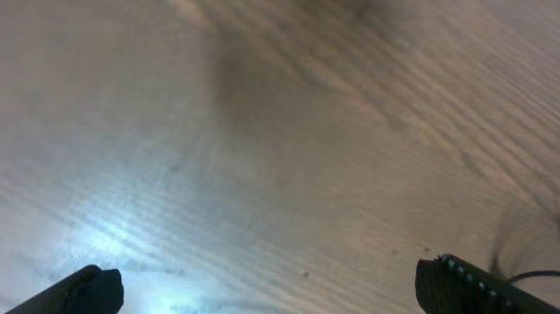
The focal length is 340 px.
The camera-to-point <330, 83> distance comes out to 11 inches.
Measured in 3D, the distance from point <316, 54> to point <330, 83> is 1 inch.
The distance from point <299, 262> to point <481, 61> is 10 inches.
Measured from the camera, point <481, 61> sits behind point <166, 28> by 2 inches.
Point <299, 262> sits 11 inches from the camera.
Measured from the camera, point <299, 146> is 11 inches away.
